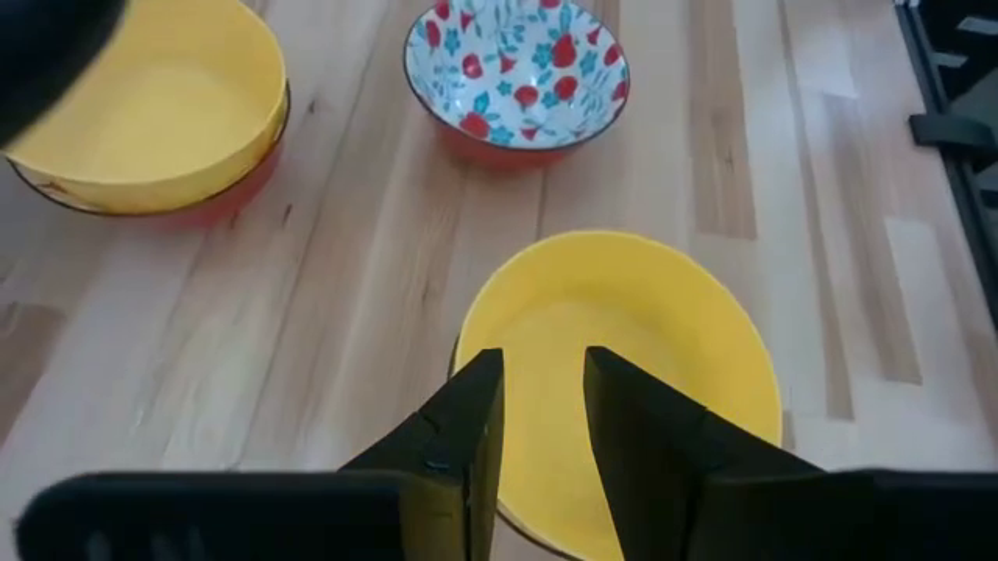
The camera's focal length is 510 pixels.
> Current distance from fingertips to the yellow bowl at [598, 287]?
11.7 cm in a straight line.
